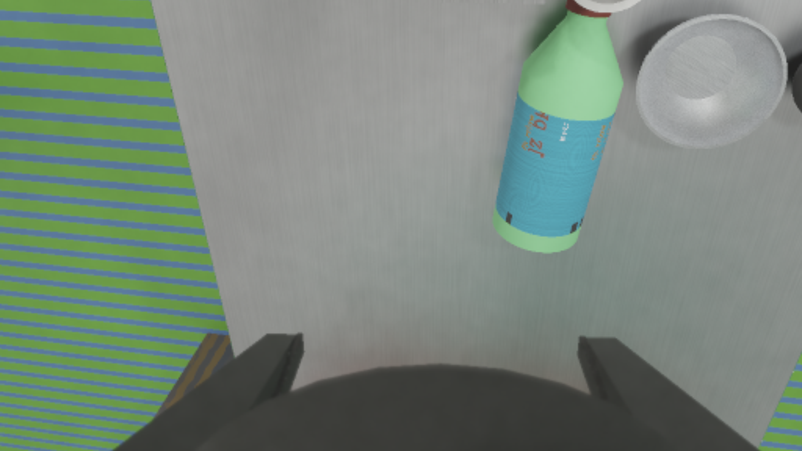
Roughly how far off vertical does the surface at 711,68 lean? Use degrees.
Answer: 90
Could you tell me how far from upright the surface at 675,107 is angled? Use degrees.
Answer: 45
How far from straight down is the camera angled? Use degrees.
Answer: 37
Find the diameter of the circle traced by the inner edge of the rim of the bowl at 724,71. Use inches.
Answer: 3.5
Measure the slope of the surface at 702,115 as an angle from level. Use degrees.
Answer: 47
